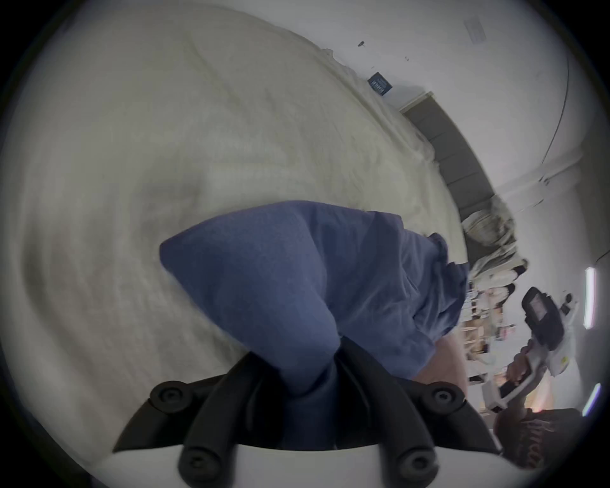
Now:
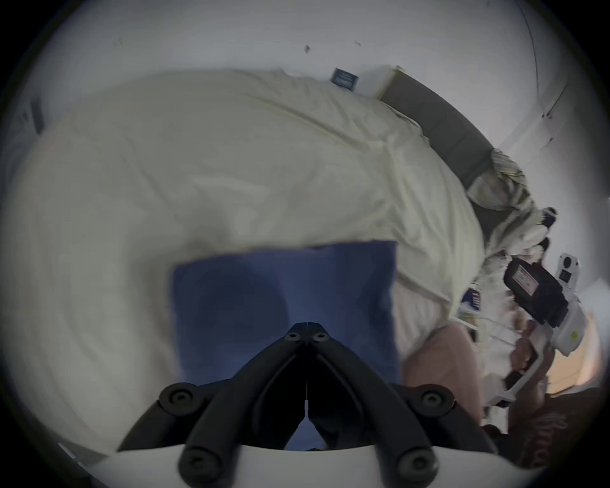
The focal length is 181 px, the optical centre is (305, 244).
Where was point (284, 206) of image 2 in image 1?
[368, 179]
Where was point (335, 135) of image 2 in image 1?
[386, 133]
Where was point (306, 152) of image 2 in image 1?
[372, 138]
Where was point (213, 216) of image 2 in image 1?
[311, 157]
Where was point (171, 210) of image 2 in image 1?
[258, 124]
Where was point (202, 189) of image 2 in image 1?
[295, 121]
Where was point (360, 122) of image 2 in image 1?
[398, 129]
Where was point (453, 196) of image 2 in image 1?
[451, 222]
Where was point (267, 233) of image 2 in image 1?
[360, 200]
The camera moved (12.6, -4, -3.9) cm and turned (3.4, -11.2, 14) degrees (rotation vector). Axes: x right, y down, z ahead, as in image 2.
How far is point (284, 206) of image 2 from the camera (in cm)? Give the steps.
In image 1: (368, 179)
Lens distortion: small
Without the rotation = (368, 179) rotated by (-3.4, 11.2, -14) degrees = (391, 168)
Shift in x = 391 − 284 = 107 px
Pixels from centre = 391 − 305 = 86 px
Depth = (focal length × move right − pixels from centre × move ahead) / shift = (181 × 12.6 − 86 × (-3.9)) / 107 = (2280.6 − (-335.4)) / 107 = 2616 / 107 = 24.4 cm
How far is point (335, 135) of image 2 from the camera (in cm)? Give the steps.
In image 1: (386, 133)
Lens distortion: too large to triangulate
Estimated depth ≈ 37.8 cm
